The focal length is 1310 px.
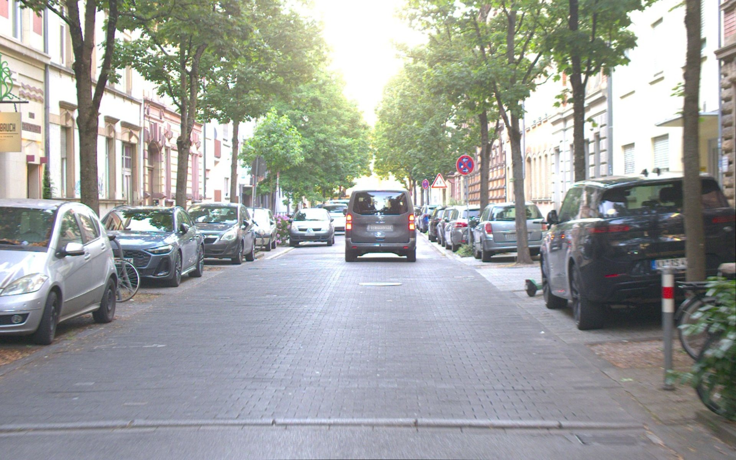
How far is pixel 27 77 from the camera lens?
29.5 metres

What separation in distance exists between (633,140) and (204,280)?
50.5 ft

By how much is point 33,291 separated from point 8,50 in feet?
49.6

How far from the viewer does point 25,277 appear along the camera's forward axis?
1434 centimetres

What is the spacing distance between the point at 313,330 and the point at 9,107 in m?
14.6

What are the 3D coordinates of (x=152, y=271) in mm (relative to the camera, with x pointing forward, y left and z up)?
(23314, 3787, -816)

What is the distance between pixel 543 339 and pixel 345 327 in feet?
8.69

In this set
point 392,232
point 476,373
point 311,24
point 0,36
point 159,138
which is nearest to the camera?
point 476,373

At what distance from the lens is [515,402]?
35.2 feet

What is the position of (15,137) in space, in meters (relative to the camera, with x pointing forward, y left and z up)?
(26.67, 7.10, 1.78)

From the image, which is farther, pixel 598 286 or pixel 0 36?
pixel 0 36

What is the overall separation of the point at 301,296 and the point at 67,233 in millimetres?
6920

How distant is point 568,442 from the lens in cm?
900

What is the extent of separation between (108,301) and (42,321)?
2435 millimetres

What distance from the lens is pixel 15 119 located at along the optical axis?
26655mm

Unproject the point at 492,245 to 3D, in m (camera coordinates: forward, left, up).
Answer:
(33.20, -3.21, -0.51)

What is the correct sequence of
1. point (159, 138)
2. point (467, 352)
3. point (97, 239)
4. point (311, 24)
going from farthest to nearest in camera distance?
1. point (159, 138)
2. point (311, 24)
3. point (97, 239)
4. point (467, 352)

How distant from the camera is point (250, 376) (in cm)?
1202

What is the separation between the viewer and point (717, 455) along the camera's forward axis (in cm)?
834

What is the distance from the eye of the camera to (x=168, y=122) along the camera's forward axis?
46.7 meters

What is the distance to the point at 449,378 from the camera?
11955 millimetres

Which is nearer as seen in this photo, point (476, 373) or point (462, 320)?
point (476, 373)

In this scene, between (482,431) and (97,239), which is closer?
(482,431)
